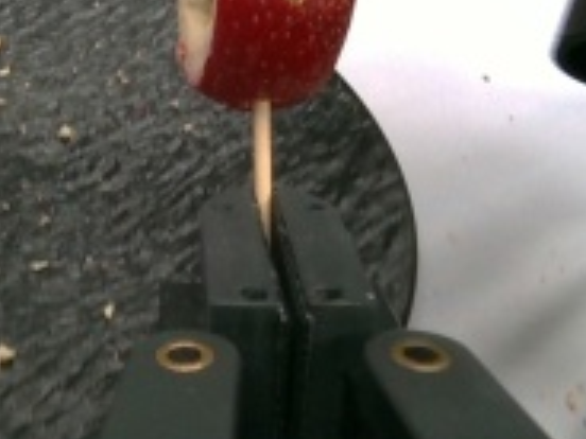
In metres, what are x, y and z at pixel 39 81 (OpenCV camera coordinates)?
(-0.079, -0.044, 0.207)

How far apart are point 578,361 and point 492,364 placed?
0.031 meters

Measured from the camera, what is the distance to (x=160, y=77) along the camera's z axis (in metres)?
0.225

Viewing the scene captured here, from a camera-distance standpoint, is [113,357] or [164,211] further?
[164,211]

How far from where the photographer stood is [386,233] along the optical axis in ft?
0.650

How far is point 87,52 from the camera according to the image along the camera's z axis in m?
0.222

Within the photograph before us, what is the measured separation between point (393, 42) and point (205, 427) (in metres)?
0.277

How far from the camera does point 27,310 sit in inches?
6.07

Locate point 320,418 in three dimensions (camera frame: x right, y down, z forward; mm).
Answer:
(3, 23, 80)

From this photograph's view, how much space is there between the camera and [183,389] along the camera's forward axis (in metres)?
0.066

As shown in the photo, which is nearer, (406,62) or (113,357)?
(113,357)

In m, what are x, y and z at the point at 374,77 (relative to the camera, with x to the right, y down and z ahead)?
(0.032, -0.058, 0.290)

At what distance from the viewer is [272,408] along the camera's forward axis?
8.0 cm

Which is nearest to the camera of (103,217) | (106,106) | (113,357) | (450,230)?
(113,357)

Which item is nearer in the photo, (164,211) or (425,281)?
(164,211)

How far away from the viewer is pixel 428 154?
10.52 inches

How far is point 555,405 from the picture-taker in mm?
206

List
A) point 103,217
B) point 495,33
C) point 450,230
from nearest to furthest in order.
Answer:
point 103,217
point 450,230
point 495,33

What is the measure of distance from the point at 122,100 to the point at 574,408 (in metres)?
0.161

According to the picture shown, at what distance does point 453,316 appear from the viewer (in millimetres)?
215

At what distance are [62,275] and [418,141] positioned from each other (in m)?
0.154

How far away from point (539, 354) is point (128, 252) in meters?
0.125

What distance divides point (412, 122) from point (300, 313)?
0.209 metres
